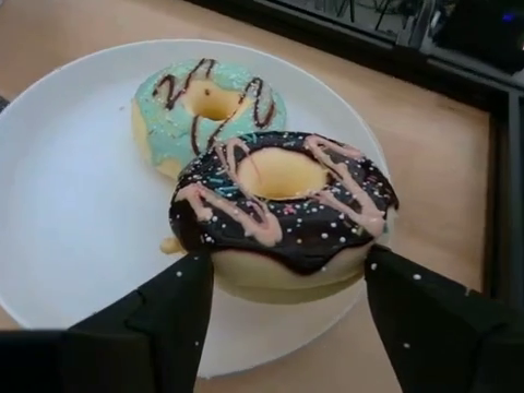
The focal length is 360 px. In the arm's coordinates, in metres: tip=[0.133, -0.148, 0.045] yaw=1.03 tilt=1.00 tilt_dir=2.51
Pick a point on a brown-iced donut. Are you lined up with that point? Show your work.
Brown-iced donut: pixel (280, 213)
Where the gripper would land if lowered straight down: (289, 258)
Error right in the image ≈ -0.005 m
Error up in the image ≈ 0.007 m
Image right, in the arm's axes = (cos(yaw), sin(yaw)) = (cos(1.03), sin(1.03)) = (0.515, 0.857)
Image up, in the arm's axes = (-sin(yaw), cos(yaw)) = (-0.857, 0.515)
Move = error right · image right + error up · image up = -0.005 · (0.515, 0.857) + 0.007 · (-0.857, 0.515) = (-0.009, -0.001) m
New position = tip + move = (0.133, -0.148) + (-0.009, -0.001) = (0.124, -0.149) m
Length of the move = √((-0.009)² + (-0.001)²) = 0.009 m
Lined up (within 0.02 m)? 0.009 < 0.02, so yes
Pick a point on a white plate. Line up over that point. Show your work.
White plate: pixel (57, 197)
Where the gripper would land if lowered straight down: (289, 258)
Error right in the image ≈ -0.098 m
Error up in the image ≈ 0.049 m
Image right, in the arm's axes = (cos(yaw), sin(yaw)) = (cos(1.03), sin(1.03)) = (0.515, 0.857)
Image up, in the arm's axes = (-sin(yaw), cos(yaw)) = (-0.857, 0.515)
Move = error right · image right + error up · image up = -0.098 · (0.515, 0.857) + 0.049 · (-0.857, 0.515) = (-0.092, -0.059) m
New position = tip + move = (0.133, -0.148) + (-0.092, -0.059) = (0.041, -0.207) m
Length of the move = √((-0.092)² + (-0.059)²) = 0.109 m
Lined up before the move (within 0.02 m)? 0.109 ≥ 0.02, so no
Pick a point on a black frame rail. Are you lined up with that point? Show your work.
Black frame rail: pixel (515, 164)
Where the gripper would land if lowered straight down: (289, 258)
Error right in the image ≈ 0.169 m
Error up in the image ≈ 0.105 m
Image right, in the arm's axes = (cos(yaw), sin(yaw)) = (cos(1.03), sin(1.03)) = (0.515, 0.857)
Image up, in the arm's axes = (-sin(yaw), cos(yaw)) = (-0.857, 0.515)
Move = error right · image right + error up · image up = 0.169 · (0.515, 0.857) + 0.105 · (-0.857, 0.515) = (-0.003, 0.199) m
New position = tip + move = (0.133, -0.148) + (-0.003, 0.199) = (0.130, 0.051) m
Length of the move = √((-0.003)² + 0.199²) = 0.199 m
Lined up (within 0.02 m)? 0.199 ≥ 0.02, so no
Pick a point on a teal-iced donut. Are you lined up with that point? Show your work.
Teal-iced donut: pixel (204, 109)
Where the gripper would land if lowered straight down: (289, 258)
Error right in the image ≈ -0.034 m
Error up in the image ≈ 0.105 m
Image right, in the arm's axes = (cos(yaw), sin(yaw)) = (cos(1.03), sin(1.03)) = (0.515, 0.857)
Image up, in the arm's axes = (-sin(yaw), cos(yaw)) = (-0.857, 0.515)
Move = error right · image right + error up · image up = -0.034 · (0.515, 0.857) + 0.105 · (-0.857, 0.515) = (-0.107, 0.025) m
New position = tip + move = (0.133, -0.148) + (-0.107, 0.025) = (0.026, -0.123) m
Length of the move = √((-0.107)² + 0.025²) = 0.110 m
Lined up (within 0.02 m)? 0.110 ≥ 0.02, so no
